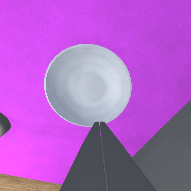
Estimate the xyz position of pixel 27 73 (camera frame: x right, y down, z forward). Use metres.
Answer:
(-0.150, -0.048, 0.175)

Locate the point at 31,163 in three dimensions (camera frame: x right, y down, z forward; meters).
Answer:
(-0.250, 0.267, 0.309)

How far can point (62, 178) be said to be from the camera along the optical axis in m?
0.35

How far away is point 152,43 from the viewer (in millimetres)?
156

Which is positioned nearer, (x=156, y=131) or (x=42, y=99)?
(x=42, y=99)

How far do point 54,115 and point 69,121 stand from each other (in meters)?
0.07

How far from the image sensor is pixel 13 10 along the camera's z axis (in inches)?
5.29

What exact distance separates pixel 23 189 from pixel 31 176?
0.154 ft

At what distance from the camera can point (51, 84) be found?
0.16m

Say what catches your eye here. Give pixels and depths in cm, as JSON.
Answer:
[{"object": "bowl", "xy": [87, 85], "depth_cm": 18.3}]

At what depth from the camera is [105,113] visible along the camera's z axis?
194 mm

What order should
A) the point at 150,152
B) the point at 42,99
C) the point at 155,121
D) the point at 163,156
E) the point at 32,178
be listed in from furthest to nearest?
the point at 150,152, the point at 163,156, the point at 32,178, the point at 155,121, the point at 42,99

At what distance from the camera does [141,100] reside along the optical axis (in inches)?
8.09

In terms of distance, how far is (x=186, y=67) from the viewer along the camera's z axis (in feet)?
0.57

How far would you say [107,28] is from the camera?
5.74 inches

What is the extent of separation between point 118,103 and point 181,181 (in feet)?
1.60

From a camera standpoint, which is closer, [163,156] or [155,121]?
[155,121]

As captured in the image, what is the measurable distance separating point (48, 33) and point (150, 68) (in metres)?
0.22
